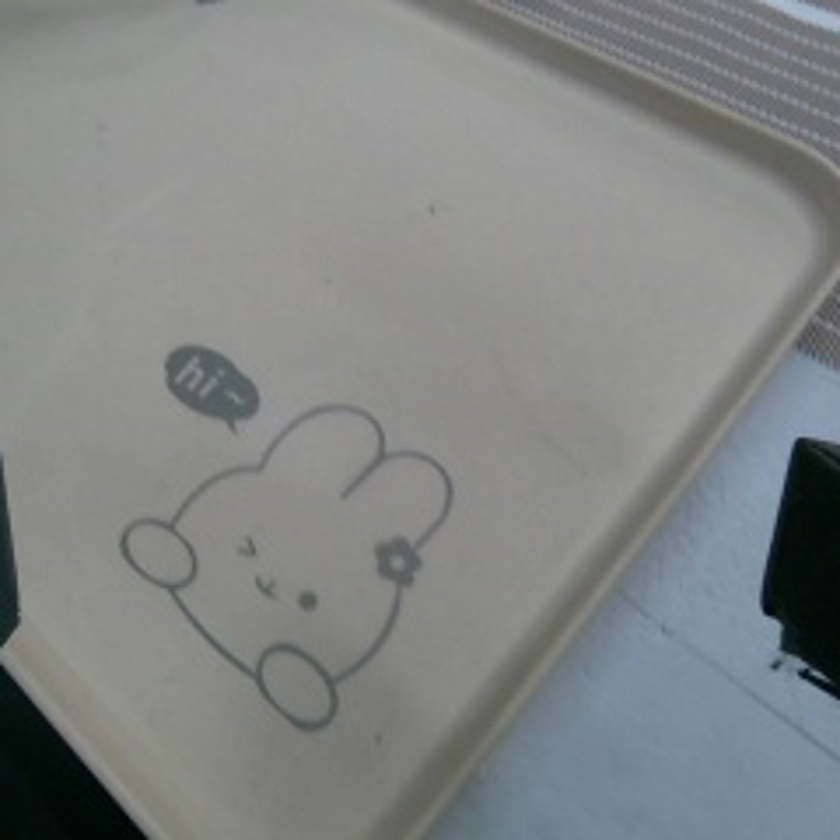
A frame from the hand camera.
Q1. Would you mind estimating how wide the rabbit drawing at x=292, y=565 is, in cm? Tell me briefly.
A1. The rabbit drawing at x=292, y=565 measures 7.0 centimetres across.

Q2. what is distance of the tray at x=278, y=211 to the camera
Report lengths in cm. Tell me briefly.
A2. Measured from the camera, the tray at x=278, y=211 is 24.8 centimetres away.

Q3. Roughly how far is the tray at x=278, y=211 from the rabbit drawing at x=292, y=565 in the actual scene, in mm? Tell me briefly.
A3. The straight-line distance between the tray at x=278, y=211 and the rabbit drawing at x=292, y=565 is 120 millimetres.

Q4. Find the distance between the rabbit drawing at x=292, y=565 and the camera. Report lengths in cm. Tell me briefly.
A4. The rabbit drawing at x=292, y=565 is at a depth of 18.7 centimetres.

